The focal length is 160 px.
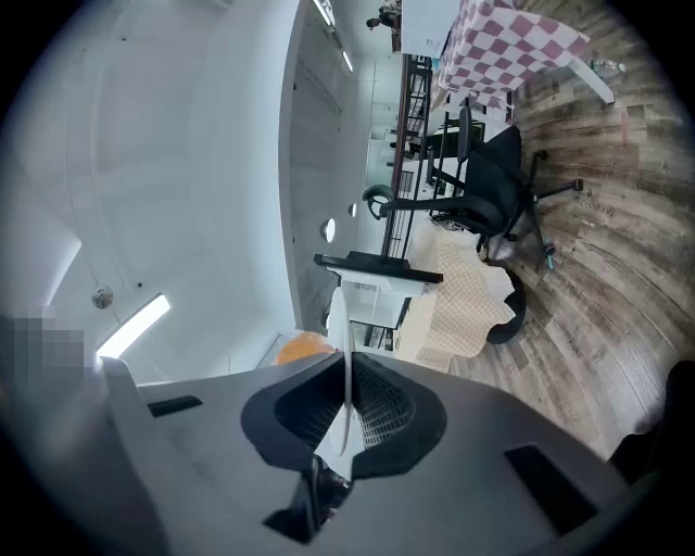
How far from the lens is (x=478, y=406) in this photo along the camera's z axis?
0.044 m

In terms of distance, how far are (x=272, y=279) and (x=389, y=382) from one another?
8.007ft

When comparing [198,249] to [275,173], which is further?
[198,249]

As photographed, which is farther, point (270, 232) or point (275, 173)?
point (270, 232)

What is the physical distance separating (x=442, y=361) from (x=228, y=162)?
2798mm

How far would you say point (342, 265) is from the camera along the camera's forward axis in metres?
0.575

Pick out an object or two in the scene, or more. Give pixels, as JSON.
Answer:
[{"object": "food", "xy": [302, 349]}]

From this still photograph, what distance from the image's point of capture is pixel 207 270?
204.8 cm

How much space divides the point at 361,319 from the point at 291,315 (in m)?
1.687

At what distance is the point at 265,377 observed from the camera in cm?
6.6

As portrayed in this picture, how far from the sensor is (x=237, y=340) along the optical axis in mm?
2159

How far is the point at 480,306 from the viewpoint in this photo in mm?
597

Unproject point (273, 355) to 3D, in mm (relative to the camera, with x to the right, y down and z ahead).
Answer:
(-1087, 1162, 2093)

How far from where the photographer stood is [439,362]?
28.31 inches

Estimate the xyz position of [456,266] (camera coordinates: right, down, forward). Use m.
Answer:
(0.464, -0.035, 0.633)

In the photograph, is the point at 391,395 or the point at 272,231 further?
the point at 272,231

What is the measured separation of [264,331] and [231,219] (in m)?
1.772

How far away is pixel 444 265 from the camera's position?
0.644m
